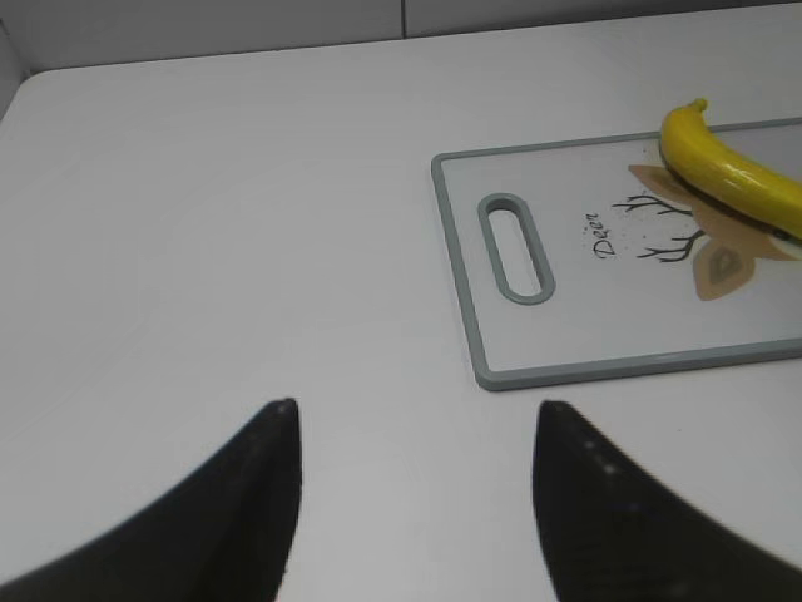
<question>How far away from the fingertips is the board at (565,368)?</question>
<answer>About 0.284 meters straight-line.</answer>
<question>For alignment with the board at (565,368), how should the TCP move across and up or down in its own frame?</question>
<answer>Move the gripper 0.097 meters to the right and 0.113 meters down.</answer>
